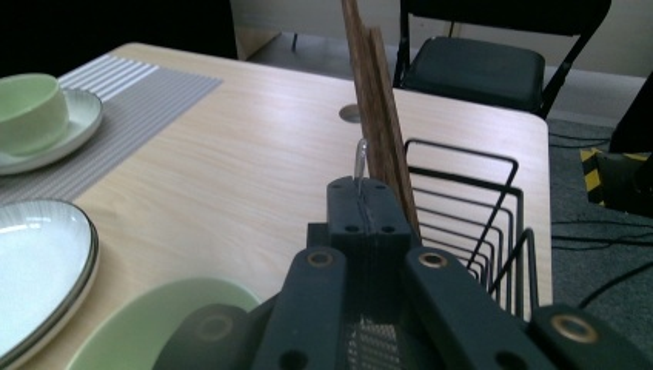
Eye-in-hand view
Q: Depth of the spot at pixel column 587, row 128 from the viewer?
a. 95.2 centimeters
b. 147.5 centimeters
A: b
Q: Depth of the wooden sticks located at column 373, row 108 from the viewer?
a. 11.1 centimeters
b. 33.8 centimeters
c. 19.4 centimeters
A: c
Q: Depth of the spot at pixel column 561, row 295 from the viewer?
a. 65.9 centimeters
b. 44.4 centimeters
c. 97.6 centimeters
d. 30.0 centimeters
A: c
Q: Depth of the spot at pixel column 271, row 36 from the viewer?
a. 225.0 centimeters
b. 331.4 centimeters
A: a
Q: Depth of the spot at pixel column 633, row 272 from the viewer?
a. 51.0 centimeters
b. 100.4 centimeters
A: b
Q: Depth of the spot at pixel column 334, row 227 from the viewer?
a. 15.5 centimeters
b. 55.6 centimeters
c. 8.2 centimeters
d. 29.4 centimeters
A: c
